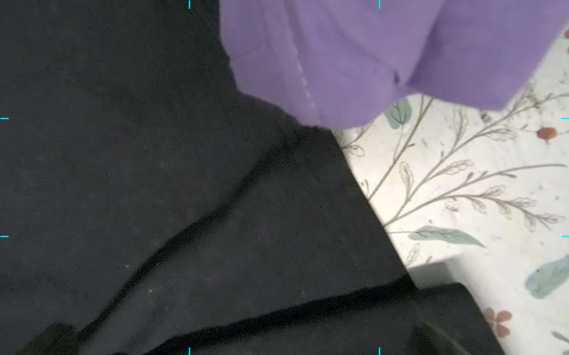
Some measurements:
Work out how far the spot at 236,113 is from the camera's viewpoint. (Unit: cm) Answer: 19.3
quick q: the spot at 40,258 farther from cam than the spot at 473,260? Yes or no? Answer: Yes.
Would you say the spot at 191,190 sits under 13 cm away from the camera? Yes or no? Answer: No.
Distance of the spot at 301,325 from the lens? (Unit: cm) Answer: 19.6
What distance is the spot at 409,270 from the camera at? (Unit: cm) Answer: 19.5
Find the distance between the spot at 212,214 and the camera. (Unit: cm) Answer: 20.2
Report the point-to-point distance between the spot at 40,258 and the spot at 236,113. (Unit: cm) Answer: 16.8
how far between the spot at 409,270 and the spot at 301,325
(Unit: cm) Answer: 6.4
